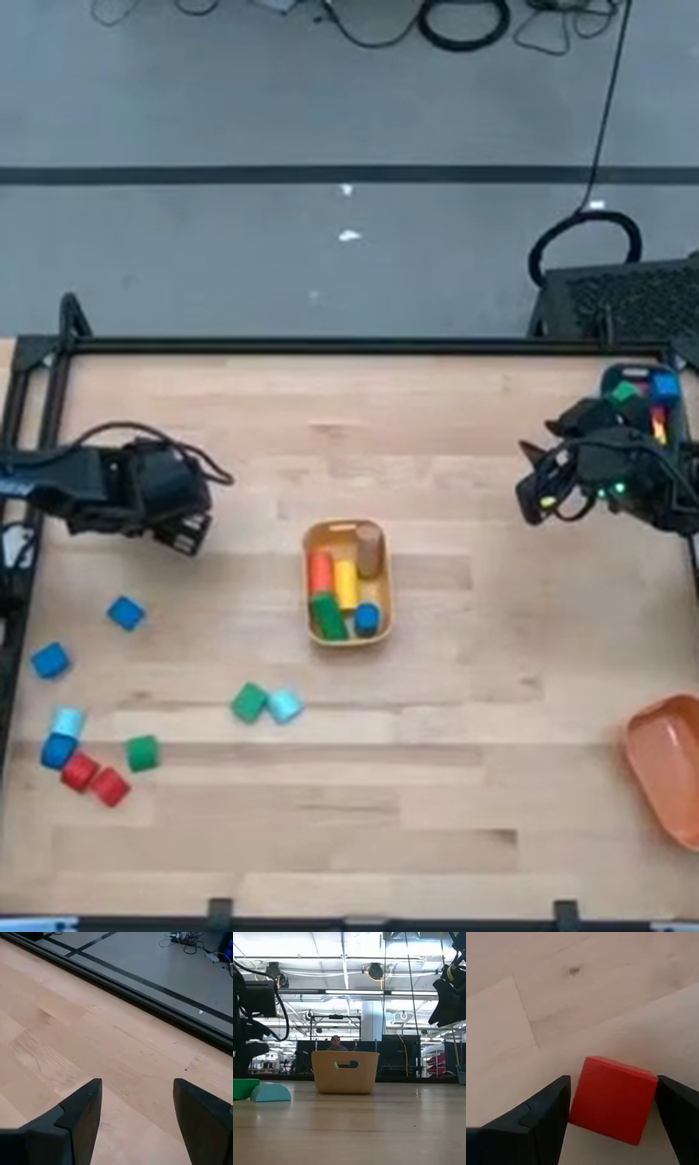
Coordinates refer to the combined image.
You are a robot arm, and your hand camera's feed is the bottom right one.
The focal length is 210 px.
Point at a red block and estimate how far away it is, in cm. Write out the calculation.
Position in the image: (611, 1099)
Edge pixels: (576, 1088), (649, 1110)
Size in the image = √((649 − 576)² + (1110 − 1088)²) = 76 px
Actual size ≈ 3.0 cm
Distance from the camera = focal length × actual size ÷ size in the image = 210 × 3.0 ÷ 76 = 8.3 cm
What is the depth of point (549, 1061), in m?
0.115
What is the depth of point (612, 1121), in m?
0.081
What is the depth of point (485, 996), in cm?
12.1
